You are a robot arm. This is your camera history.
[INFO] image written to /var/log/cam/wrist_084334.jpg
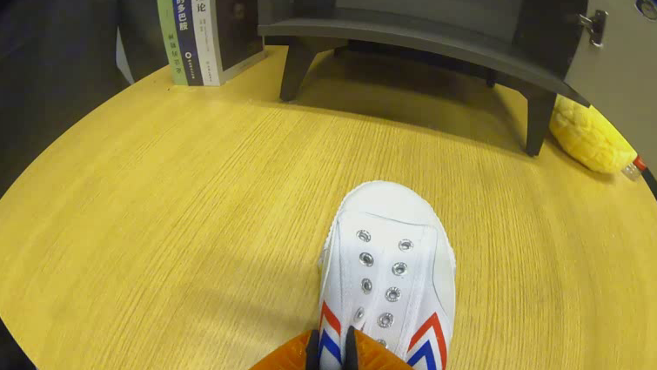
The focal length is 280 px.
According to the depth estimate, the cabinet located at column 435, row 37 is 24.8 centimeters from the camera.
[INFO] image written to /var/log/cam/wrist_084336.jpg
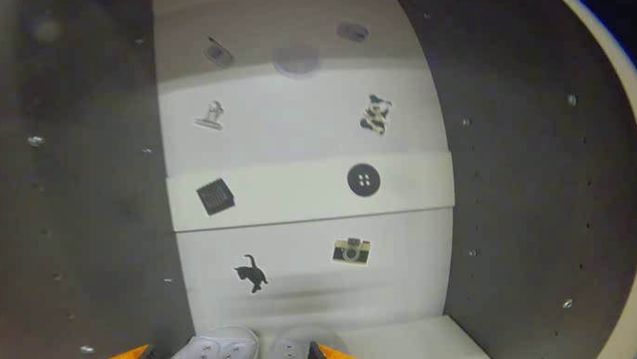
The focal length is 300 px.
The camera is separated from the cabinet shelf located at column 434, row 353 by 25.3 centimeters.
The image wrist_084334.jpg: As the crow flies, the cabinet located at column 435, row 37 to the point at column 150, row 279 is 36.4 centimeters.
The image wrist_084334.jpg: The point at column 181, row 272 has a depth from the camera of 18.1 centimeters.
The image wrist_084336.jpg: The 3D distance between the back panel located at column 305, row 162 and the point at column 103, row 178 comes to 20.6 centimeters.
